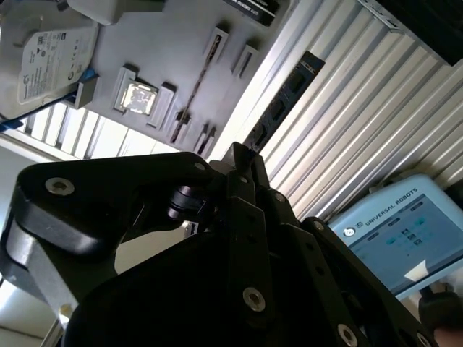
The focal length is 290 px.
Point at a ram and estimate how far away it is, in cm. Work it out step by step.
Location: (286, 97)
Edges: (250, 146), (316, 56)
Span in the image = √((316 − 250)² + (146 − 56)²) = 112 px
Real span ≈ 5.4 cm
Distance = focal length × real span ÷ span in the image = 290 × 5.4 ÷ 112 = 14.0 cm
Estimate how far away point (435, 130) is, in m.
0.366
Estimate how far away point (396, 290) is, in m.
0.479
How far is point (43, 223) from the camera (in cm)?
6.6
